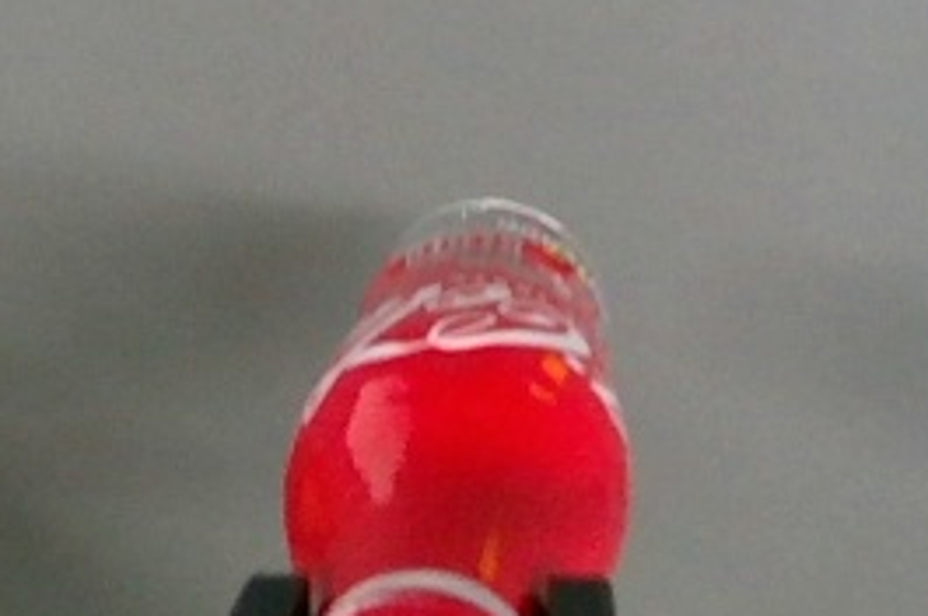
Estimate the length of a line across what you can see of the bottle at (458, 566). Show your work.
Actual size ≈ 4.3 cm
Opposite edges: (292, 559), (610, 573)
Size in pixels = √((610 − 292)² + (573 − 559)²) = 318 px
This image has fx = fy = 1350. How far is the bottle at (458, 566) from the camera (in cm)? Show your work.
Depth = focal length × actual size ÷ size in pixels = 1350 × 4.3 ÷ 318 = 18.3 cm
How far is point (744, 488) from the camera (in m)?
0.497
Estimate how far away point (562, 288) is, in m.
0.242
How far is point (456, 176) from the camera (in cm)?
46.4
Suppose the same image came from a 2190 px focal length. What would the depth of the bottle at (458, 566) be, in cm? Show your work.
Depth = focal length × actual size ÷ size in pixels = 2190 × 4.3 ÷ 318 = 29.6 cm
